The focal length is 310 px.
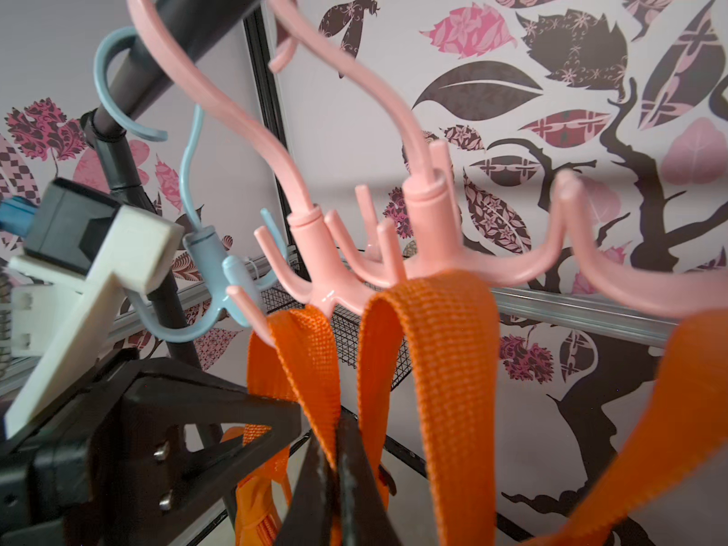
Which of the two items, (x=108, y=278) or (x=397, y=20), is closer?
(x=108, y=278)

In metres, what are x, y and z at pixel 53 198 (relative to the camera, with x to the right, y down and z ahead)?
(-0.120, -0.027, 0.106)

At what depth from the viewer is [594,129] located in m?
0.355

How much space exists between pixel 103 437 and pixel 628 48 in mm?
485

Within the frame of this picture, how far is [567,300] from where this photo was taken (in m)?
0.423

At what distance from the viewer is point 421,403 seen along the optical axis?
6.9 centimetres

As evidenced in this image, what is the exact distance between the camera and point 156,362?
15.0cm

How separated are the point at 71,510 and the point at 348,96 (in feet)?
1.853

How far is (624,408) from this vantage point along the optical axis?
447 millimetres

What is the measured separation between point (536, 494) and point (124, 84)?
0.740m

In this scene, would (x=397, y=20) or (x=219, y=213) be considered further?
(x=219, y=213)

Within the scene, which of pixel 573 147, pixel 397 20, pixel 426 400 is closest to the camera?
pixel 426 400

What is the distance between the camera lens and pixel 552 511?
0.561 meters

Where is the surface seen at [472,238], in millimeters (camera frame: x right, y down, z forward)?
(164, -50, 487)

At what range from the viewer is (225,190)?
59.9 centimetres

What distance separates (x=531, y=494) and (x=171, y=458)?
0.647 metres

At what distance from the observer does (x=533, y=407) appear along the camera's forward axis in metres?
0.528

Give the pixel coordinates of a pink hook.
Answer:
[311,235]
